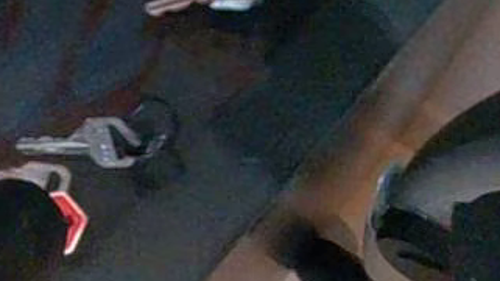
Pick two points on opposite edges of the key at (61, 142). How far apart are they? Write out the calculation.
Physical span ≈ 4.6 cm
Opposite edges: (17, 142), (140, 142)
Span in pixels = 140 - 17 = 123 px
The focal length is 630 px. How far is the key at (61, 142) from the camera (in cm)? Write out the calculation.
Distance = focal length · physical span / span in pixels = 630 · 4.6 / 123 = 23.6 cm
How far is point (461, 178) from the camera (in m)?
0.369
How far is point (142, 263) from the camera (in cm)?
21.9
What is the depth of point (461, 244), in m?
0.099
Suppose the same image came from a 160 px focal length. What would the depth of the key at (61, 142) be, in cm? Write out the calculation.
Distance = focal length · physical span / span in pixels = 160 · 4.6 / 123 = 6.0 cm
